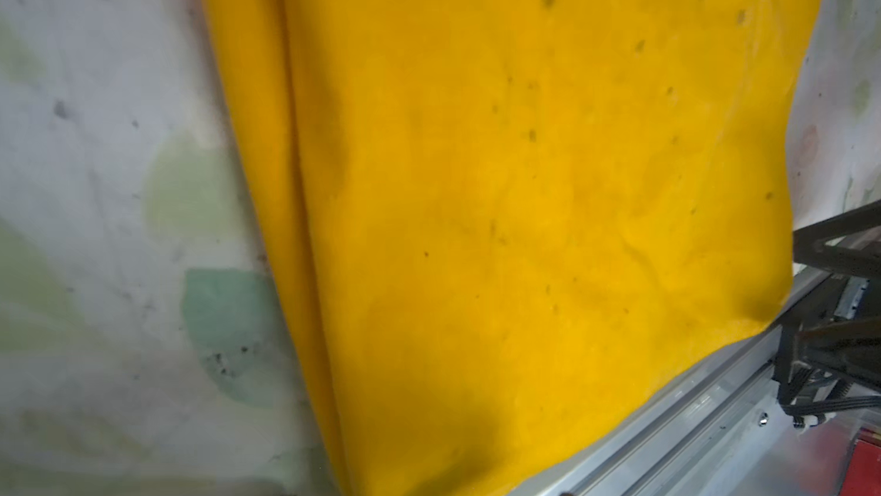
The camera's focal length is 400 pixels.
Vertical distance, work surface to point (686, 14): 2.2 centimetres
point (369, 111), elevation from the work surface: 1.6 centimetres
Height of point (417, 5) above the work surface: 1.7 centimetres
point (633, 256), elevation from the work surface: 1.7 centimetres
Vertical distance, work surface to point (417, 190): 1.6 centimetres
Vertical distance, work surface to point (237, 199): 0.0 centimetres
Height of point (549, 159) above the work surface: 1.7 centimetres
